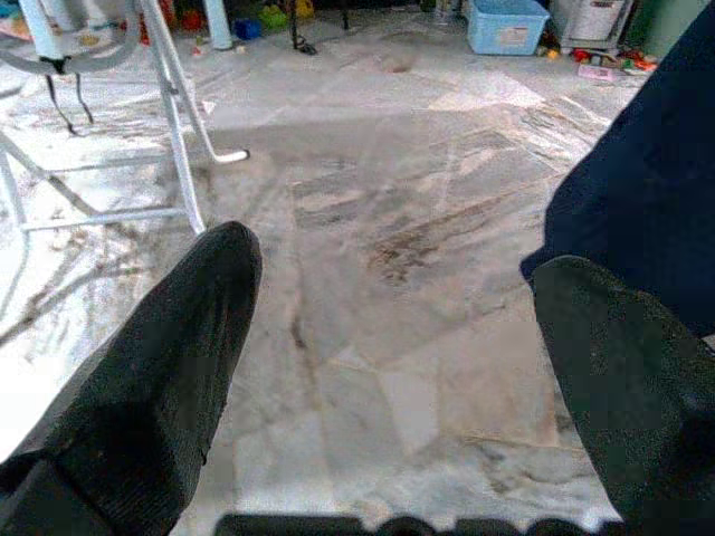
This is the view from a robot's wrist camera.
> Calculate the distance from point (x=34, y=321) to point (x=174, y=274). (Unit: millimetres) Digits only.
1067
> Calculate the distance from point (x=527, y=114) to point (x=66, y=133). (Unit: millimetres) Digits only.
1538
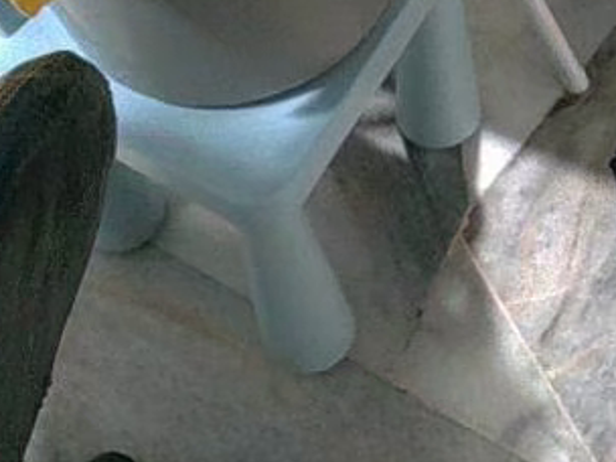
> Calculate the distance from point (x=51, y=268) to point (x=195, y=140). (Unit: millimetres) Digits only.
464
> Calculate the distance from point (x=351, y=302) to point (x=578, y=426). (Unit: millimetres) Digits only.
219
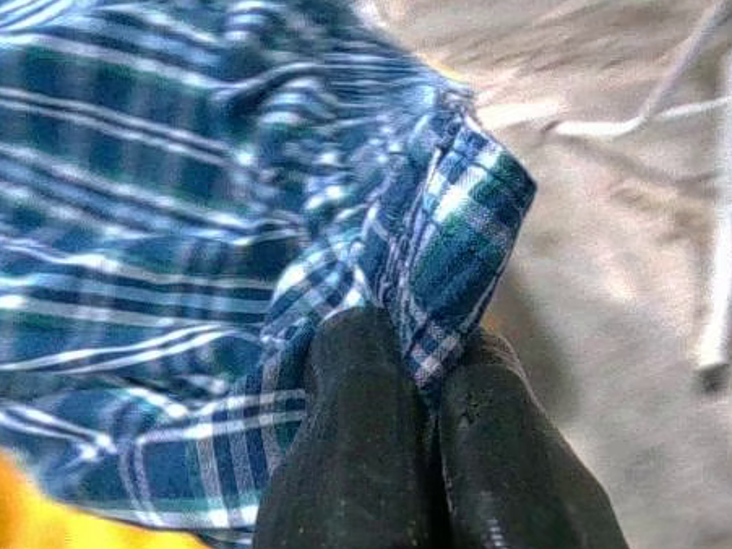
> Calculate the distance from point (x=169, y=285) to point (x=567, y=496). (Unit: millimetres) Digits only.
93
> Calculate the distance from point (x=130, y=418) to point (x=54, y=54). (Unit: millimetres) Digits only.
81
